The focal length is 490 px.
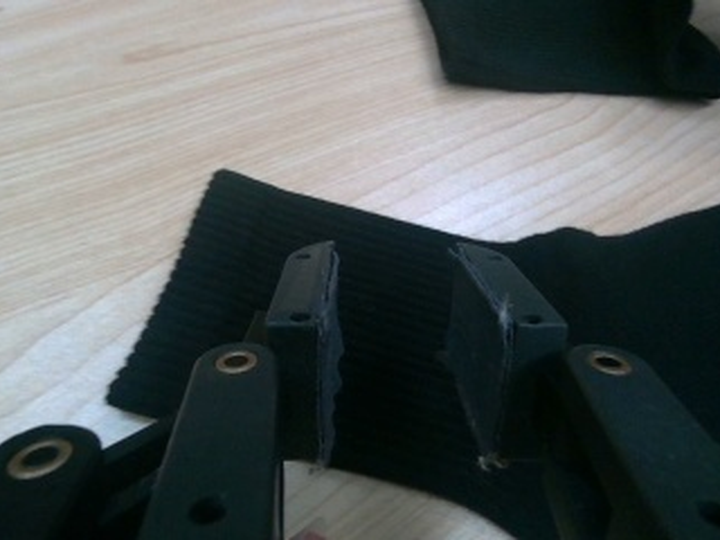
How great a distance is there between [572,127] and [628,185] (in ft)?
0.101

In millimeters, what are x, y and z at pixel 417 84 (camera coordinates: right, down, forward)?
(22, -72, 191)

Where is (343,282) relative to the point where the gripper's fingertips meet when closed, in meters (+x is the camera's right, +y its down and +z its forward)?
(-0.012, -0.004, 0.029)

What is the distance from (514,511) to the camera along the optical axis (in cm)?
11.4

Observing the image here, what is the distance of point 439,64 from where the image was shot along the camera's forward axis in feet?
0.650

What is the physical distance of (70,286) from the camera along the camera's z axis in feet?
0.449

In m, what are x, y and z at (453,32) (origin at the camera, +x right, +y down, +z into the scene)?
(0.037, -0.093, 0.192)

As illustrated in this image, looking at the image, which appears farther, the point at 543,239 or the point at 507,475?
the point at 543,239

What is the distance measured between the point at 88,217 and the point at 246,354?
0.346ft

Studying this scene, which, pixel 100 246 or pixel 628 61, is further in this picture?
pixel 628 61

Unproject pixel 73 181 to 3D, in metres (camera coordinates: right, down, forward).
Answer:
(-0.093, -0.029, 0.155)

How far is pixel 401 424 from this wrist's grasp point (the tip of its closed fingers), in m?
0.033

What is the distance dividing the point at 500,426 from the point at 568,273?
3.41 inches

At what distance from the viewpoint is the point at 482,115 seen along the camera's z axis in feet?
0.604

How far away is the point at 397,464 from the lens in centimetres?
11.8

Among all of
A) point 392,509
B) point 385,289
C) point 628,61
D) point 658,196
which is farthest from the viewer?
point 628,61

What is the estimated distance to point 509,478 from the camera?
0.117 meters

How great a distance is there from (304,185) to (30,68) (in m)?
0.118

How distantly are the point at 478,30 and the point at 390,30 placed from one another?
0.120ft

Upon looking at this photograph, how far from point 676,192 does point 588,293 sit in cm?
6.1

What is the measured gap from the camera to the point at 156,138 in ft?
0.548

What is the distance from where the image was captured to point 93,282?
0.453 ft

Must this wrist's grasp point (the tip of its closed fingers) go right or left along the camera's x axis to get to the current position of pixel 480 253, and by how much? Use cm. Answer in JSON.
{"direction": "right", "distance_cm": 1.7}

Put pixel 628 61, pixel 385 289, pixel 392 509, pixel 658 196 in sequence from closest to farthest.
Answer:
1. pixel 392 509
2. pixel 385 289
3. pixel 658 196
4. pixel 628 61

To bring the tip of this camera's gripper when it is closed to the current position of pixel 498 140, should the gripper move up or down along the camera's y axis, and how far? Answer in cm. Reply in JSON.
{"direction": "up", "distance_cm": 5.5}

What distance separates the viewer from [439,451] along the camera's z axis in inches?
4.72
